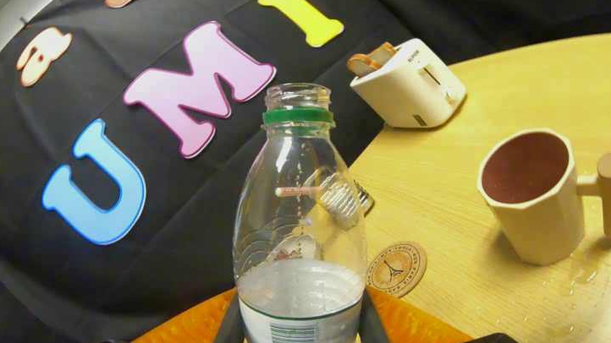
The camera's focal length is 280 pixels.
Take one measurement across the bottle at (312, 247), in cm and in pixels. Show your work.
Physical size ≈ 5.7 cm
Endpoints: (233, 247), (366, 247)
Size in the image = 366 − 233 = 133 px
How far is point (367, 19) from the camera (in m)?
0.814
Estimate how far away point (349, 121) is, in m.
0.756
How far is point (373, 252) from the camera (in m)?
0.385
